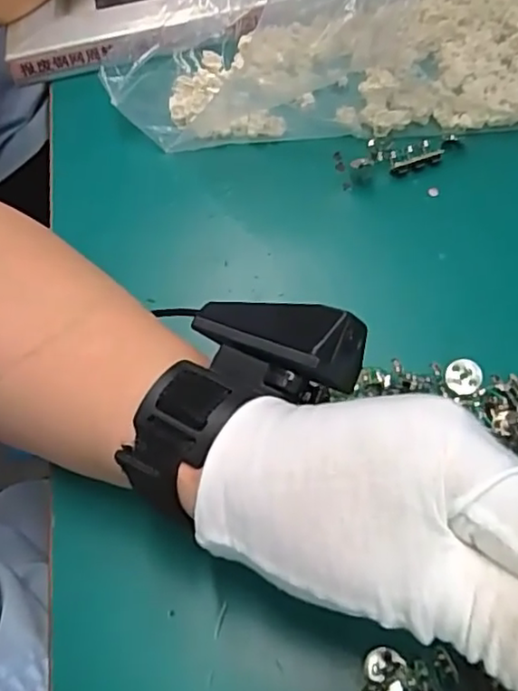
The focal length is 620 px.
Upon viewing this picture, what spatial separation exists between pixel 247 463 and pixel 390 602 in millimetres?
53

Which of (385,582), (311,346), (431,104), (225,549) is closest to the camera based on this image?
(385,582)

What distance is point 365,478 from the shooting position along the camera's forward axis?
0.173 metres

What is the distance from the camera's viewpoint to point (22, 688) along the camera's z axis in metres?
0.279

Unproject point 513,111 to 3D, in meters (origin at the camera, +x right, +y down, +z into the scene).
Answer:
(0.156, -0.144, 0.363)

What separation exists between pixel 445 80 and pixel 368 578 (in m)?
0.327

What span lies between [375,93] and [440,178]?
0.077 meters

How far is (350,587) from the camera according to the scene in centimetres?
17.1

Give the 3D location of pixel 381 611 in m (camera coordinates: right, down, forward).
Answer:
(0.032, 0.068, 0.171)

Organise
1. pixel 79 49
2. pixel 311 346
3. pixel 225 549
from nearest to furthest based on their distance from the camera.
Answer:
pixel 225 549 → pixel 311 346 → pixel 79 49

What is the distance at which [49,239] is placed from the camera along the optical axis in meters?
0.298

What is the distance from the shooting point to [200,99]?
390 mm

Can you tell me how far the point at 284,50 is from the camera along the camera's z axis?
0.404 meters

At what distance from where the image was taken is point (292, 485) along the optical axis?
0.584ft

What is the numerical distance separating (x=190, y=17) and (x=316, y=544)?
0.374 m

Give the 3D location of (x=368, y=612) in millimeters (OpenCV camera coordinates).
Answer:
(29, 69, 172)

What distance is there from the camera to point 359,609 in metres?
0.172

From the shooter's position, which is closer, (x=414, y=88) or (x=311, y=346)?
(x=311, y=346)

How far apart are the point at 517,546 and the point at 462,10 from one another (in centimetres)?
38.4

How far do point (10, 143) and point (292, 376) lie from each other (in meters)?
0.515

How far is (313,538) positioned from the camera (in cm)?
17.4

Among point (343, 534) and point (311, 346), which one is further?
point (311, 346)
